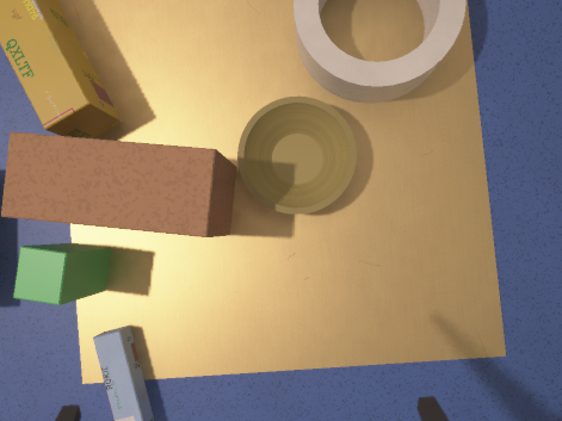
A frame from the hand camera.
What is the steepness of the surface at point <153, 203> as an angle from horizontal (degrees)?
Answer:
0
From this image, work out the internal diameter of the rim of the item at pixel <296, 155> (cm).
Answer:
7.1
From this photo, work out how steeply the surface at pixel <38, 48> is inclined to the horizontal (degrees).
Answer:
0
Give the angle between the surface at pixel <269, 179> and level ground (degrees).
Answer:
47
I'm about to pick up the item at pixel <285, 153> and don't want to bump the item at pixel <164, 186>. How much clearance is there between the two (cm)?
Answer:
0.4
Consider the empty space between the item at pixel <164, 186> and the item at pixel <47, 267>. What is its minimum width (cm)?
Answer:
1.7
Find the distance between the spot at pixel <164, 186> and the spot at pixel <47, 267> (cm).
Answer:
9.1
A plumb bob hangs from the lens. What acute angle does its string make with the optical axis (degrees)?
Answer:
3
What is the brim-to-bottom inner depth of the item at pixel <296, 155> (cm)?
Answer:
2.1
